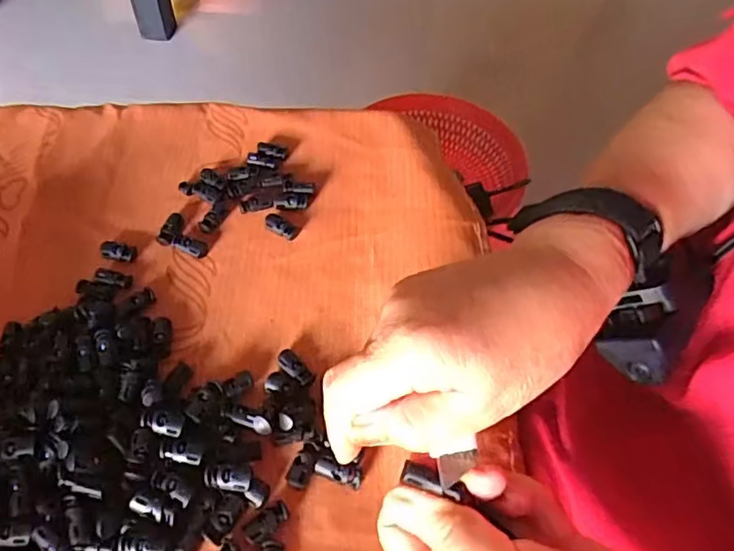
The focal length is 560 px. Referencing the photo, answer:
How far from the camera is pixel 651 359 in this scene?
0.30 metres

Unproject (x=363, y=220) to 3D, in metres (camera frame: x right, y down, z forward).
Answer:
(-0.005, -0.044, 0.447)

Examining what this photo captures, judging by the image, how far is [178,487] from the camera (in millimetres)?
318

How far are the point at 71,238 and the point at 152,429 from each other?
0.584 feet

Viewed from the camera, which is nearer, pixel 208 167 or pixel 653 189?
pixel 653 189

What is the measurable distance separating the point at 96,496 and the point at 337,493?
137 millimetres

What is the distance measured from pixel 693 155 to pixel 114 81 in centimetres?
161.5

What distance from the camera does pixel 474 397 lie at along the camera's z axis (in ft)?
0.82

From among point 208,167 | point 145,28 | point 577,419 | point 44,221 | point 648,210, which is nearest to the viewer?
point 648,210

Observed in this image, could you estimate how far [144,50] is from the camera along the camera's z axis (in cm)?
149.2

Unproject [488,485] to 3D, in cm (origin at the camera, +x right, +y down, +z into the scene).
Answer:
(5.1, 9.0, 26.4)

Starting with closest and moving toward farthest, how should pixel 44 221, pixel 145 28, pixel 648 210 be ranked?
pixel 648 210 → pixel 44 221 → pixel 145 28

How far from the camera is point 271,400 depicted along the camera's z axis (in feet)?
1.17

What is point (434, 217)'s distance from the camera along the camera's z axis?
1.443 ft

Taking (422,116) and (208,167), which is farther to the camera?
(422,116)

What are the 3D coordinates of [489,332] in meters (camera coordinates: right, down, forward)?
(0.050, 0.023, 0.250)

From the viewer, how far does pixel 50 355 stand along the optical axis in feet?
1.15

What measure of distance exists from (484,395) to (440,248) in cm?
18.7

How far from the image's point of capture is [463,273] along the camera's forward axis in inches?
11.29

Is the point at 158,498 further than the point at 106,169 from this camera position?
No

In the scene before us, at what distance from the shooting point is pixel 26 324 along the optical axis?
37.1cm

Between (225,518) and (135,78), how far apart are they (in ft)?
5.24

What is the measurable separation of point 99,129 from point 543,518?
440 mm
